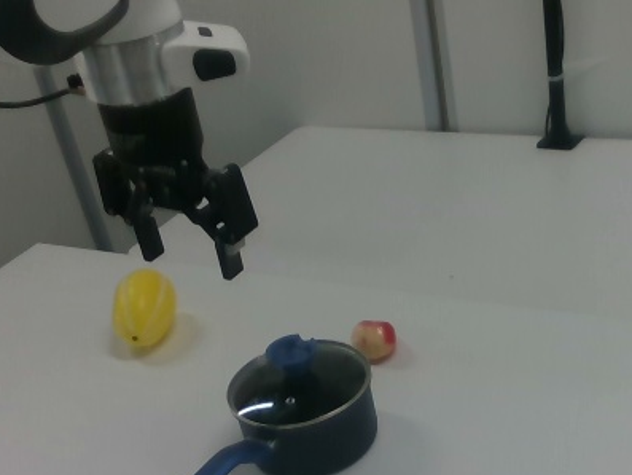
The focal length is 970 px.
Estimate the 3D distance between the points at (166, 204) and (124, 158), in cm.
6.1
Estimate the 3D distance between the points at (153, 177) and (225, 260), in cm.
9.1
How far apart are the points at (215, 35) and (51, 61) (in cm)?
14.6
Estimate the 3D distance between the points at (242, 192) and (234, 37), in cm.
12.2
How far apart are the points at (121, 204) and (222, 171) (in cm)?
13.5
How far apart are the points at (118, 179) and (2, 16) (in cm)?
24.3
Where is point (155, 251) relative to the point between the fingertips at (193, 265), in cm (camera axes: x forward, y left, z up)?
1.5, 3.9, 1.4
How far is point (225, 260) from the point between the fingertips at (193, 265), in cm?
5.4
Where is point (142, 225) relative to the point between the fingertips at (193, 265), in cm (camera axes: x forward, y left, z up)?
-0.5, 4.5, 3.5
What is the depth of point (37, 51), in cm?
63.9
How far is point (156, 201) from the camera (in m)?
0.83
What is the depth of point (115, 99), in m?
0.74
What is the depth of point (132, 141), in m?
0.76
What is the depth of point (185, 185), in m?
0.80
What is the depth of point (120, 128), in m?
0.76
